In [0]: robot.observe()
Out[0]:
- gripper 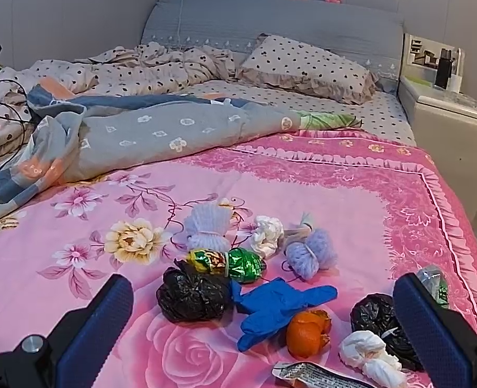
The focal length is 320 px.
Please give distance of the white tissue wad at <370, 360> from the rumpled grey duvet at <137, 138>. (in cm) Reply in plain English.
A straight line from the white tissue wad at <370, 360> to the rumpled grey duvet at <137, 138> would be 71.9 centimetres long.
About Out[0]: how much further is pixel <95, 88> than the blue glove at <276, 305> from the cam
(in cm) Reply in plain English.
Pixel <95, 88> sits deeper in the scene than the blue glove at <276, 305>, by 94.8 centimetres.
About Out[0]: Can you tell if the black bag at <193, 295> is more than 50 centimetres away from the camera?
No.
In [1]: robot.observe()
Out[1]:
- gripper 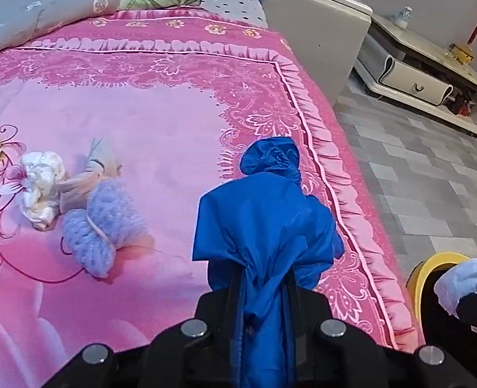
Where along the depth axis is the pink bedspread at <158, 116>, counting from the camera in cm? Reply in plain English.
Looking through the camera, the pink bedspread at <158, 116> is about 39.3 centimetres away.
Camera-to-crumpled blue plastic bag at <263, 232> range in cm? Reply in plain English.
The distance between the camera and the crumpled blue plastic bag at <263, 232> comes out to 11.3 centimetres.
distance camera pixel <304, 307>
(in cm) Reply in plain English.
The distance between the lens and pixel <304, 307> is 8.9 centimetres.
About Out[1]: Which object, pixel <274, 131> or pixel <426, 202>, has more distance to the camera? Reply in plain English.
Given pixel <274, 131> and pixel <426, 202>, the farther one from the lens is pixel <426, 202>.
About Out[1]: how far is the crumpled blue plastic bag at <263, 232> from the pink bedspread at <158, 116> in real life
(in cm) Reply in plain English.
A string stretched from the pink bedspread at <158, 116> to the crumpled blue plastic bag at <263, 232> would measure 32.0 centimetres.
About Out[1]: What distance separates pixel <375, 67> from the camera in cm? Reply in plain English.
The distance between the camera and pixel <375, 67> comes out to 187.8 centimetres.
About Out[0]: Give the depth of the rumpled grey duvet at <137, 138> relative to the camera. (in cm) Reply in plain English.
As far as I can tell, the rumpled grey duvet at <137, 138> is 78.9 centimetres from the camera.
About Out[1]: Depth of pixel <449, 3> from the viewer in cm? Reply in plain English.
In camera coordinates, pixel <449, 3> has a depth of 194.5 centimetres.
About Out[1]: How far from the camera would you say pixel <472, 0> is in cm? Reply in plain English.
The distance from the camera to pixel <472, 0> is 187.4 centimetres.
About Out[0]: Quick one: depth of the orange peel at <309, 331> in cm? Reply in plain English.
The distance between the lens and the orange peel at <309, 331> is 29.3 centimetres.
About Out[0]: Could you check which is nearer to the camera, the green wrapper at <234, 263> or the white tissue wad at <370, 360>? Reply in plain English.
Of the green wrapper at <234, 263> and the white tissue wad at <370, 360>, the shallower in depth is the white tissue wad.
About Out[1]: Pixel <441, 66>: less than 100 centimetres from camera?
No.
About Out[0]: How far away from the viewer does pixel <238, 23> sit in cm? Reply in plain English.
As far as I can tell, pixel <238, 23> is 211.2 centimetres from the camera.
